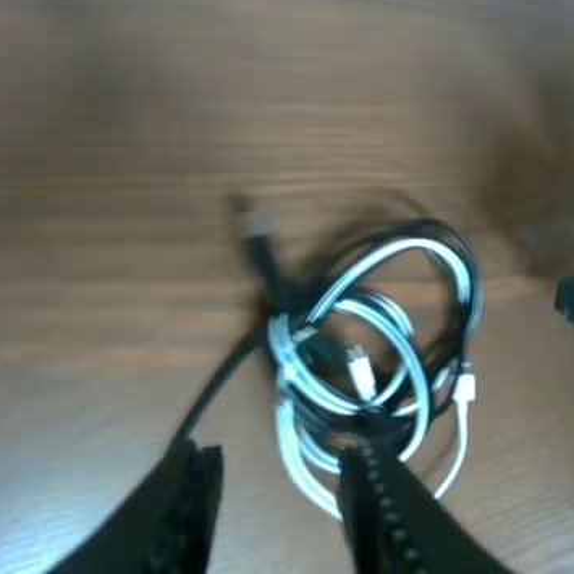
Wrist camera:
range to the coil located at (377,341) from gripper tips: 8 in.
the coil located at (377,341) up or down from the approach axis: Down.
